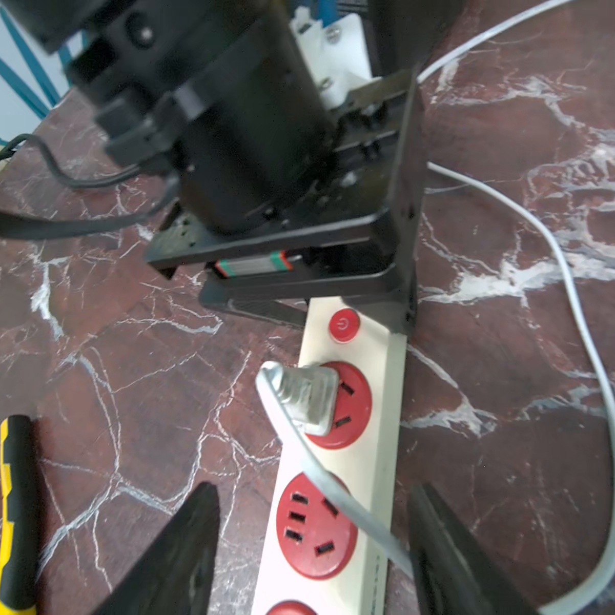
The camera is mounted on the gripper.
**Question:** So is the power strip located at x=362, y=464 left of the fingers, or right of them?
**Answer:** Right, no doubt.

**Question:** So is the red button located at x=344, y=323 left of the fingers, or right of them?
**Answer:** Right, no doubt.

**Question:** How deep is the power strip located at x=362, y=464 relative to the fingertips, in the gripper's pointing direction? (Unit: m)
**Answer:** Roughly 0.040m.

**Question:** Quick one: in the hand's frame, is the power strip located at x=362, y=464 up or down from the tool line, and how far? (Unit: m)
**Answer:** Move 0.034m down.

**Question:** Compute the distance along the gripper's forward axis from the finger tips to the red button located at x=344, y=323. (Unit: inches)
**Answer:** 3.4in or so.

